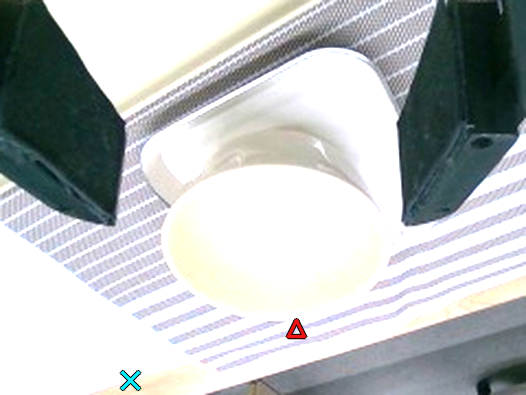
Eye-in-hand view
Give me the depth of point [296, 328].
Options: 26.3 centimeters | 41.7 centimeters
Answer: 41.7 centimeters
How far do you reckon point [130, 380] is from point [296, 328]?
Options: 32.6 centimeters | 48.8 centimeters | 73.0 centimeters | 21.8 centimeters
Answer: 21.8 centimeters
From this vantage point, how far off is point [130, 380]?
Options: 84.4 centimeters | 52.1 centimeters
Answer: 52.1 centimeters
